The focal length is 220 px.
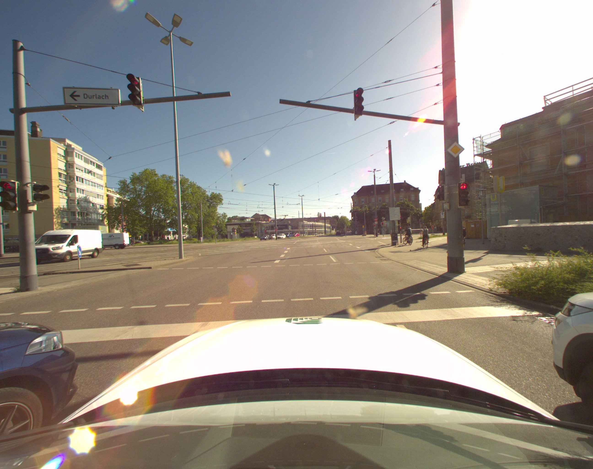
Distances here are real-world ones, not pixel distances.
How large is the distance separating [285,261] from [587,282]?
10.4 metres

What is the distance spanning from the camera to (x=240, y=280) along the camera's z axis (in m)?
7.50

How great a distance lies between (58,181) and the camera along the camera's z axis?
4776cm

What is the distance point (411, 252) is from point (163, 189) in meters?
59.2

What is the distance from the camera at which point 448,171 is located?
805 cm

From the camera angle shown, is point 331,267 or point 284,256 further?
point 284,256

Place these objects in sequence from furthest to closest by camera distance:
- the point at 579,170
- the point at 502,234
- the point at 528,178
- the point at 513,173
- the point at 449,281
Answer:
the point at 513,173
the point at 528,178
the point at 579,170
the point at 502,234
the point at 449,281

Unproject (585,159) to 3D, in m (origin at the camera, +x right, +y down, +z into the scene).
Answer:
(26.32, -6.69, 20.53)

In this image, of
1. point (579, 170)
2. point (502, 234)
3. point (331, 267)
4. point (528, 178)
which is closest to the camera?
point (331, 267)

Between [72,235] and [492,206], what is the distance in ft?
114

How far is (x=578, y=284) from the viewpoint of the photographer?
13.7ft

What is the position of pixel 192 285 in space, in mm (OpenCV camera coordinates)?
(-3380, 1604, 6952)

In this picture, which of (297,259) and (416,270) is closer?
(416,270)

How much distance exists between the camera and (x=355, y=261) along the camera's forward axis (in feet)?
39.1

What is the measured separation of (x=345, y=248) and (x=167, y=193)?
51.8 m

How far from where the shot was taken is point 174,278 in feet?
26.5

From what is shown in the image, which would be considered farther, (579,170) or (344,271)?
(579,170)

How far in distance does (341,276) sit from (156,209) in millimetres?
68347

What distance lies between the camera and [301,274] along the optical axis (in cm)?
839

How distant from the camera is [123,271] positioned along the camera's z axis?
1007 cm

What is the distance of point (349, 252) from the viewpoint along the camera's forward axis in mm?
16734

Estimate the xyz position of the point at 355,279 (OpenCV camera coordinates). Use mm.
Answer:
(1822, 1509, 7400)

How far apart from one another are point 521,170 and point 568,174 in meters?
3.73
